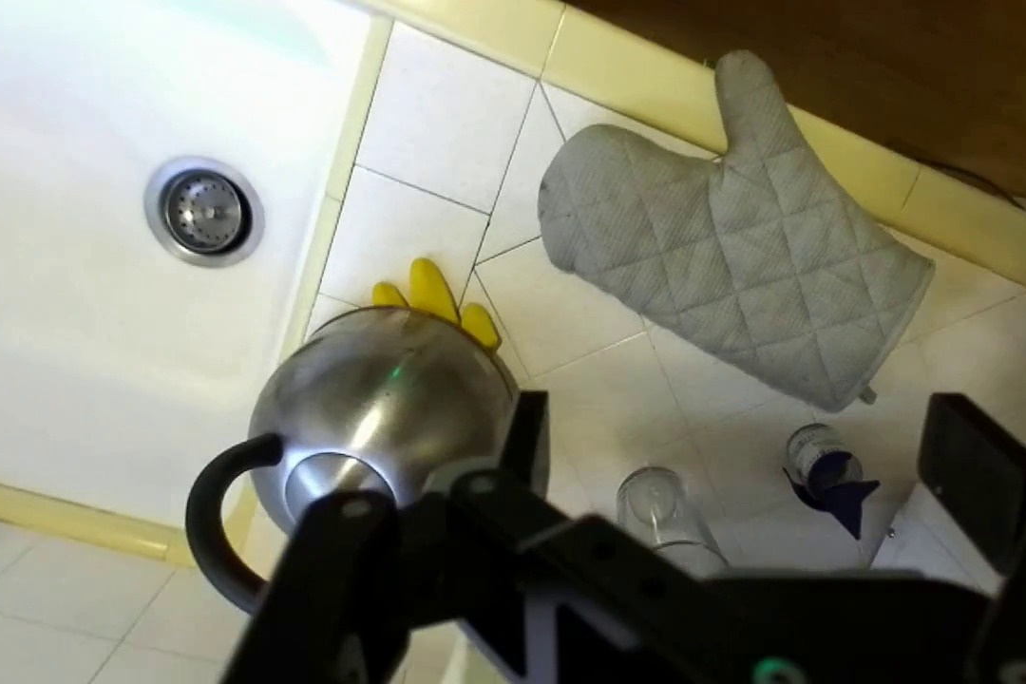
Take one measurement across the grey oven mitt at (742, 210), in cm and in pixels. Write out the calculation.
True size ≈ 28.3 cm
Endpoints: (595, 126), (916, 309)
Apparent size = √((916 − 595)² + (309 − 126)²) = 369 px
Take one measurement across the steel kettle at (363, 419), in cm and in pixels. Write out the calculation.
True size ≈ 22.9 cm
Endpoints: (186, 531), (482, 345)
Apparent size = √((482 − 186)² + (531 − 345)²) = 350 px
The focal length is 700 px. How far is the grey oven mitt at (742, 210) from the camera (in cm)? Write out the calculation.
Depth = focal length × true size / apparent size = 700 × 28.3 / 369 = 53.7 cm
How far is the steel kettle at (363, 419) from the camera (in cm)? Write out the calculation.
Depth = focal length × true size / apparent size = 700 × 22.9 / 350 = 45.8 cm
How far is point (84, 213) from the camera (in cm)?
53.7
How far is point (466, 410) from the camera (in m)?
0.488
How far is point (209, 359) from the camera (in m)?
0.586
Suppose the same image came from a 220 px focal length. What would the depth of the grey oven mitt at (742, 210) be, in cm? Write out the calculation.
Depth = focal length × true size / apparent size = 220 × 28.3 / 369 = 16.9 cm
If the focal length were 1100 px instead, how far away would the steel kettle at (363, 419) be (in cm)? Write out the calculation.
Depth = focal length × true size / apparent size = 1100 × 22.9 / 350 = 72.0 cm
